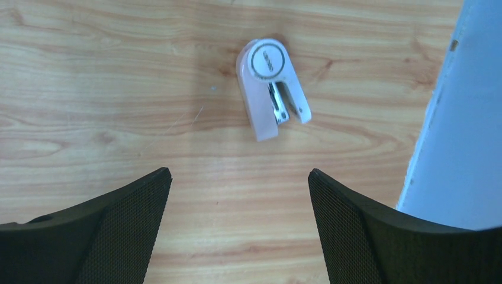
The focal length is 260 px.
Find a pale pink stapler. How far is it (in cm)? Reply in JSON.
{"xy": [267, 77], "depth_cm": 16.0}
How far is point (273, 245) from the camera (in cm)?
24.4
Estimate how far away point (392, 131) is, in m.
0.224
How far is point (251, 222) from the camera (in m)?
0.230
